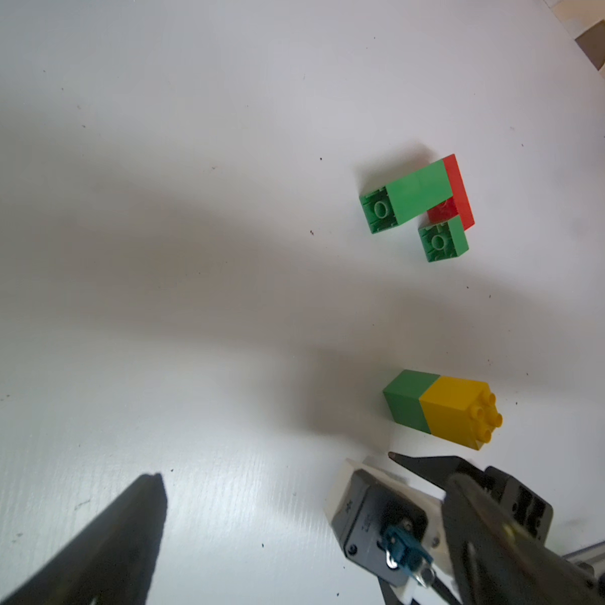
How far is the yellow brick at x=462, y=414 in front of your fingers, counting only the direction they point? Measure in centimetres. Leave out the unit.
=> 10.7
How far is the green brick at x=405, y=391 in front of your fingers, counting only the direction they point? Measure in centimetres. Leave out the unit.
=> 14.6
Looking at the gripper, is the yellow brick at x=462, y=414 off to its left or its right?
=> right
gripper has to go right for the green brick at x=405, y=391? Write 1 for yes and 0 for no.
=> 1
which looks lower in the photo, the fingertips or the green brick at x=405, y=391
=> the fingertips
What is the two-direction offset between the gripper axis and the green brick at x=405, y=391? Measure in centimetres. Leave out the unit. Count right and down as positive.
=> (7.9, 9.2)
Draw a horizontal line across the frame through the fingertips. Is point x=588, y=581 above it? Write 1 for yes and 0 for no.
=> 0
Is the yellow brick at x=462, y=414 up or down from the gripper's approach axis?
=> down
